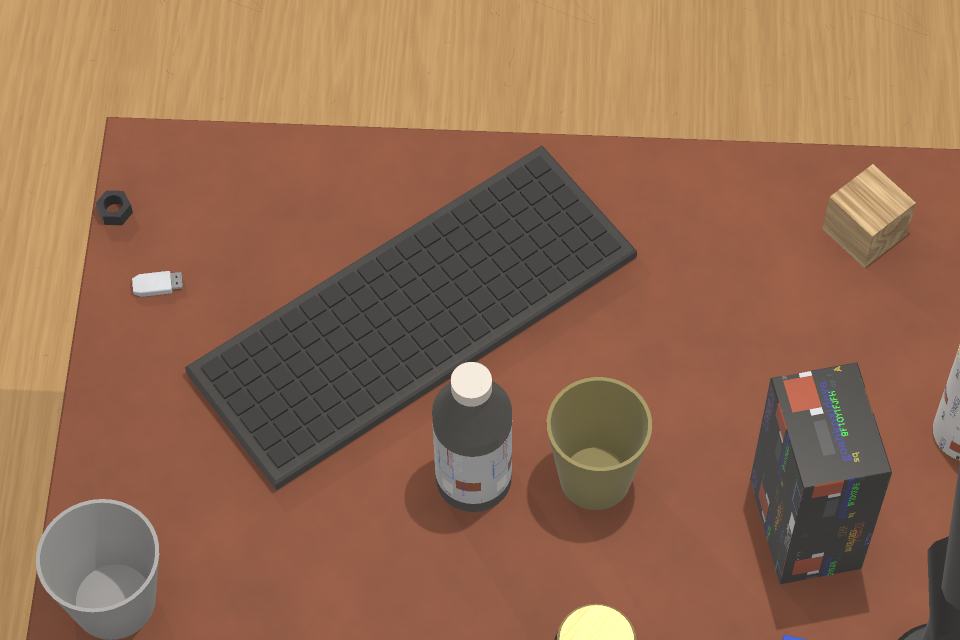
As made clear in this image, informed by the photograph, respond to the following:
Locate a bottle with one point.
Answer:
(472, 439)

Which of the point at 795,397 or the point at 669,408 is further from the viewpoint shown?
the point at 669,408

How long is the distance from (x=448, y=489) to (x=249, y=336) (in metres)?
0.215

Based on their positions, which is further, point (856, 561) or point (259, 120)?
point (259, 120)

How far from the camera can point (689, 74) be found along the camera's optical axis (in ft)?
9.287

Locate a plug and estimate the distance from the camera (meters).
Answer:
[156,283], 1.982 meters

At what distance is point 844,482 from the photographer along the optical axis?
1.711m

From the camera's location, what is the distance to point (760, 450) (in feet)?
6.022

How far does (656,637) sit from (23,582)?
0.918 meters

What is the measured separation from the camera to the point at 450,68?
283.8 cm

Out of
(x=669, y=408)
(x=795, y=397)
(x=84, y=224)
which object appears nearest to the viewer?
(x=795, y=397)

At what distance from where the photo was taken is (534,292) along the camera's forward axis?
77.33 inches

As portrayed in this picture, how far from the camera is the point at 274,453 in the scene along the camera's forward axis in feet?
6.215

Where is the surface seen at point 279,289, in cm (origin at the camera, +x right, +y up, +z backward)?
(-16.5, 2.5, -198.7)

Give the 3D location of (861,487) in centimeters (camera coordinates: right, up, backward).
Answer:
(27.2, -11.9, -172.4)

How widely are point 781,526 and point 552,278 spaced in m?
0.300

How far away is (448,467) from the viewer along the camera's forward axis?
72.13 inches

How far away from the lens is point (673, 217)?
2018 mm

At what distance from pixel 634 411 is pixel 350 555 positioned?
24.6cm
